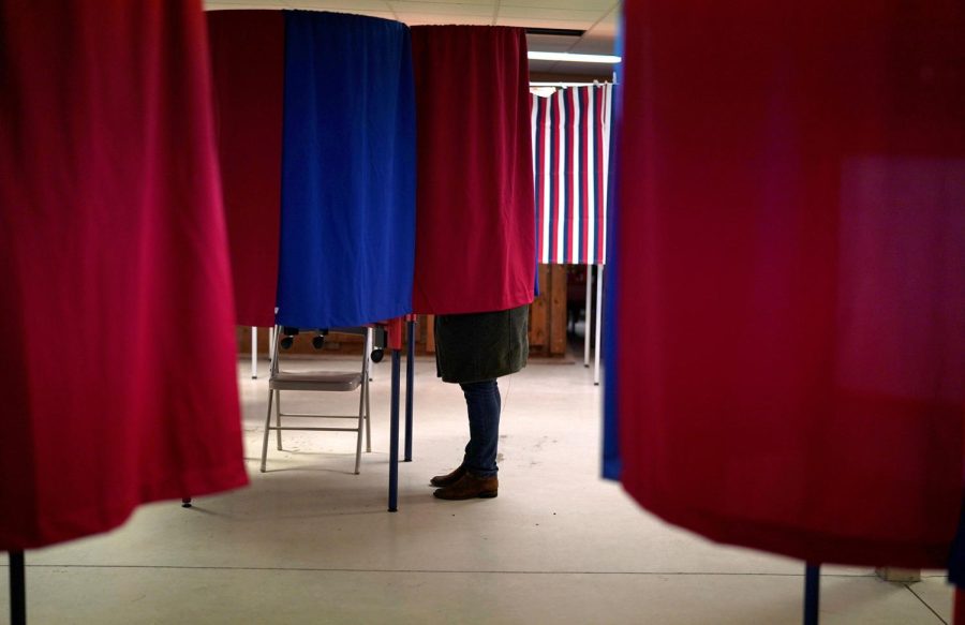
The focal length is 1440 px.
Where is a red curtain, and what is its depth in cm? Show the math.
Pixel: (250, 150)
Edges: (246, 11), (256, 324)
Apparent size = √((256 − 246)² + (324 − 11)²) = 313 px
Real size ≈ 108.6 cm
Depth = focal length × real size / apparent size = 1440 × 108.6 / 313 = 499.6 cm
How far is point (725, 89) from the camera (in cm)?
331.4
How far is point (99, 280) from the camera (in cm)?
339.2
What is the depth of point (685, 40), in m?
3.341
